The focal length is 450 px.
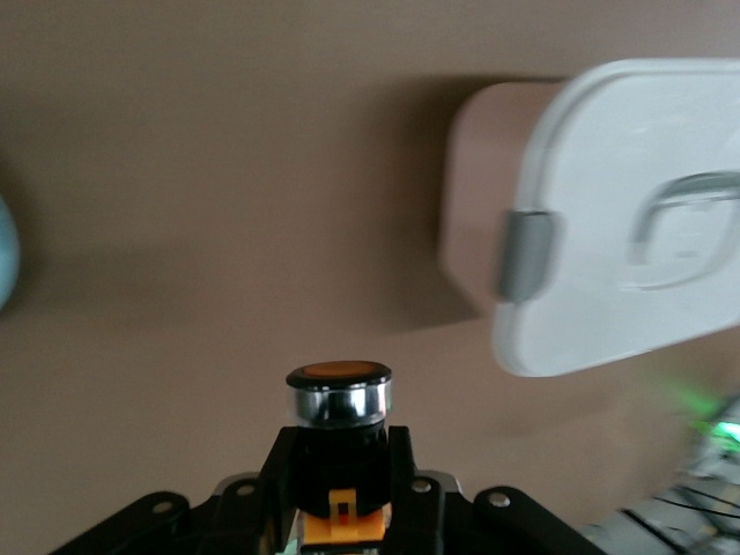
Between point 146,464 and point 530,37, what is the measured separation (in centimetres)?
53.6

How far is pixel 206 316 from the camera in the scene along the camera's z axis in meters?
0.393

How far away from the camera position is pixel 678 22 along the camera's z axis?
1.436 ft

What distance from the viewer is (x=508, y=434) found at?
0.652 metres

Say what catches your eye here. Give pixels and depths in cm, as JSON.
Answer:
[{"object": "orange switch", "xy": [338, 399], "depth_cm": 13.9}]

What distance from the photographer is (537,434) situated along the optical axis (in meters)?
0.682

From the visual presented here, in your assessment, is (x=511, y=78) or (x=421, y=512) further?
(x=511, y=78)

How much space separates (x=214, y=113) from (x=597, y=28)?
0.349 meters

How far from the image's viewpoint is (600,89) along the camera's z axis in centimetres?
25.1

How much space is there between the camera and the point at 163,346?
390 mm

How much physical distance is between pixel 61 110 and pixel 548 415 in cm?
67.8

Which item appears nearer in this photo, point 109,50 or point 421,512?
point 421,512

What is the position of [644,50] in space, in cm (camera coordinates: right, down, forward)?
(26.6, -22.9, 43.7)

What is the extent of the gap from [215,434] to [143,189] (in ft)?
0.841

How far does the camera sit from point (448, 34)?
0.360m

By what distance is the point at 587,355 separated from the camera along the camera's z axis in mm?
364

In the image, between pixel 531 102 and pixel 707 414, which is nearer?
pixel 531 102

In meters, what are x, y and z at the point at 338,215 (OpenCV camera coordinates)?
(-0.031, -0.059, 0.397)
